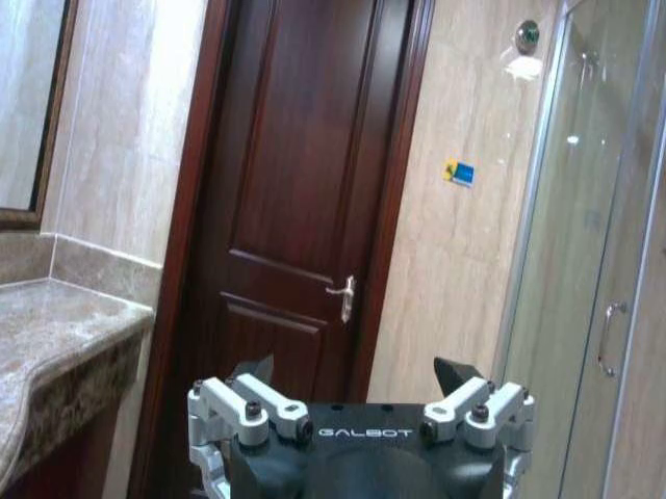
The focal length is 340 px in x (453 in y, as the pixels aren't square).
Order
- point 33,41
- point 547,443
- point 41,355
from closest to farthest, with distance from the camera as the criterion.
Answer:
point 41,355 < point 547,443 < point 33,41

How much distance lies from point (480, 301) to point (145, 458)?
1281 millimetres

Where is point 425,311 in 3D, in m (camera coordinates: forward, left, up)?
(1.283, -0.326, -0.166)

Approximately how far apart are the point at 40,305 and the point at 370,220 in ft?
3.478

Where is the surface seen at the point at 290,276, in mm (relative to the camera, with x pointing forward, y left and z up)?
(1316, 187, -67)

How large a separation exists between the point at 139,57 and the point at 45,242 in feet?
1.822

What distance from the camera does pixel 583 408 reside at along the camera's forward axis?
3.075 ft

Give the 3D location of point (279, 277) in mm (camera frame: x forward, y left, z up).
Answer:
(1310, 230, -69)

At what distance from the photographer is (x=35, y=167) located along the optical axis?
1.044m

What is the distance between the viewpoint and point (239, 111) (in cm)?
129.6

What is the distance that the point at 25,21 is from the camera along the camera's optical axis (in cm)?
112.6

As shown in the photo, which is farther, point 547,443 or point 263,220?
point 263,220

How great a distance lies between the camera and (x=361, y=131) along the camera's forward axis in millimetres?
1354

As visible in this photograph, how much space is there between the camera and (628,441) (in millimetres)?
1346

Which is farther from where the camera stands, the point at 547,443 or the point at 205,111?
the point at 205,111

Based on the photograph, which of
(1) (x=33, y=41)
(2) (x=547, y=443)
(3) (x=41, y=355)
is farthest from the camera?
(1) (x=33, y=41)

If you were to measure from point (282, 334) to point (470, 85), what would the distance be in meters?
1.026

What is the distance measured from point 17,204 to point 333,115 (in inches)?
43.63

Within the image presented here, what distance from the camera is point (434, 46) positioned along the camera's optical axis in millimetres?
1292

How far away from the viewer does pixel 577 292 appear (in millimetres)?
1034

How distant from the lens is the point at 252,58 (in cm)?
130.1

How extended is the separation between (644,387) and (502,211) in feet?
2.698

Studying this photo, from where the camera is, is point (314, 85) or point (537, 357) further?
point (314, 85)
